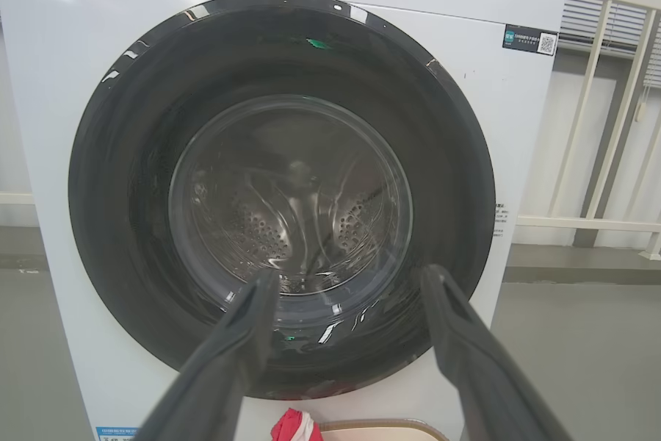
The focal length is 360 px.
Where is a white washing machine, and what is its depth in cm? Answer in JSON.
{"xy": [279, 109], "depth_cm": 41.1}
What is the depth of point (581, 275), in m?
1.491
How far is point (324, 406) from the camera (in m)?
0.560
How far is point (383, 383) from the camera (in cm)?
55.8
